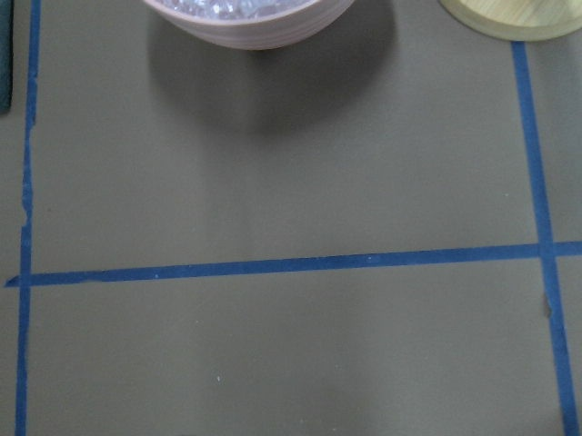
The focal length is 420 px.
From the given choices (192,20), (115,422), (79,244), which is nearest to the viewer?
(192,20)

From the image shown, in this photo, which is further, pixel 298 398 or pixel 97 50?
pixel 97 50

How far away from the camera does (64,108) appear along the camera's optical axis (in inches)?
14.02

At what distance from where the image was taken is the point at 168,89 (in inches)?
13.64

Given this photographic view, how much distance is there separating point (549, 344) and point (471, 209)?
0.347 feet

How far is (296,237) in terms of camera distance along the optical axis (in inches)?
12.53

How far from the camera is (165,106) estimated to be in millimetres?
345

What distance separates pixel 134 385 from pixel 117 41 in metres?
0.282

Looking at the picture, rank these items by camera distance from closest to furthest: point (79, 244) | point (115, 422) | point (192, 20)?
1. point (192, 20)
2. point (115, 422)
3. point (79, 244)

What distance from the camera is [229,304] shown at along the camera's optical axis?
0.318 metres

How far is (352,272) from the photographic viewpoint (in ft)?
1.018

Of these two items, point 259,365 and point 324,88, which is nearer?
point 259,365

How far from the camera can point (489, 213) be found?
30.4 centimetres

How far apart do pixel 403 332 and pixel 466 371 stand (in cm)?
4.9

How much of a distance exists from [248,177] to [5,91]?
22.8cm

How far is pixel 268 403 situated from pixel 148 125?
237mm

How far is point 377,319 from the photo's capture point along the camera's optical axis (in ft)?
0.997

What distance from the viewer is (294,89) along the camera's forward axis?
33.3 centimetres

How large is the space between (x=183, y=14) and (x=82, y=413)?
0.297m

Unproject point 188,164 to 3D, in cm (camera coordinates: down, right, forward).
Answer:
(-4.1, -8.3, 33.6)

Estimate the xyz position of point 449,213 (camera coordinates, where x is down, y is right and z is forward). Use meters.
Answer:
(-0.003, 0.115, 0.307)

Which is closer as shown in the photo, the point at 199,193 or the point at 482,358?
the point at 482,358

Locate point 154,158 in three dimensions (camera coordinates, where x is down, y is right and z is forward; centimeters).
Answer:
(-4.7, -11.2, 34.0)
